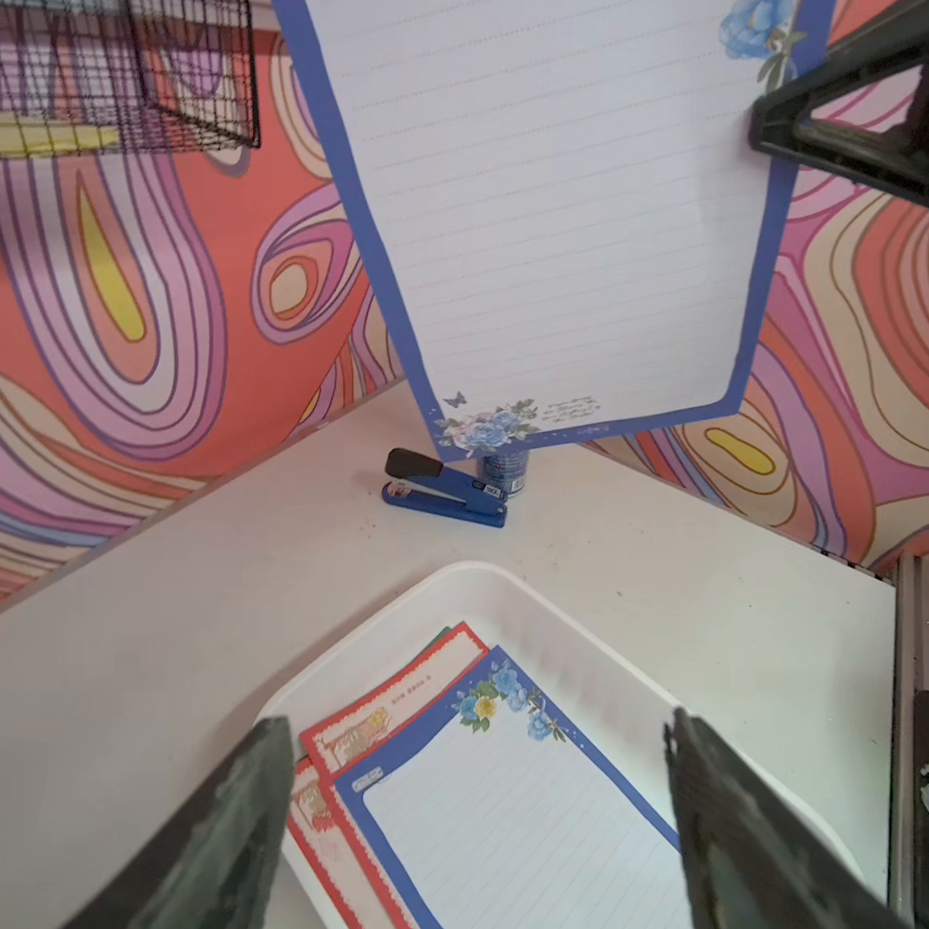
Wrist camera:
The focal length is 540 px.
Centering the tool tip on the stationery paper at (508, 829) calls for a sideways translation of 2.3 cm right.
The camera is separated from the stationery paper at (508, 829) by 38.2 cm.
